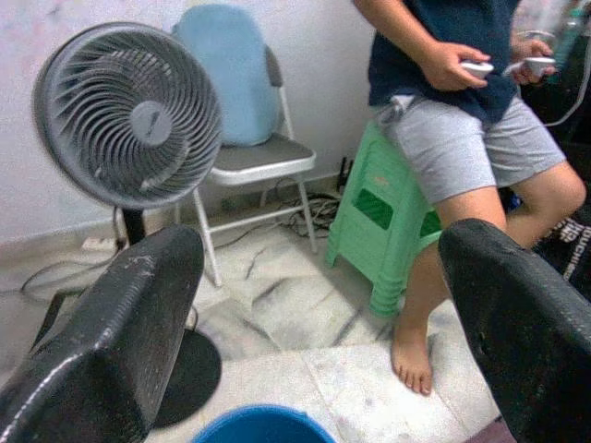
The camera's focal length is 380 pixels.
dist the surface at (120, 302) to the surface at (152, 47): 0.56 m
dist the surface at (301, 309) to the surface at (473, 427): 0.54 m
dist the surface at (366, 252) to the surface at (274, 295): 0.32 m
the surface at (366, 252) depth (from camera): 1.18 m
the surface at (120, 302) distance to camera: 0.06 m
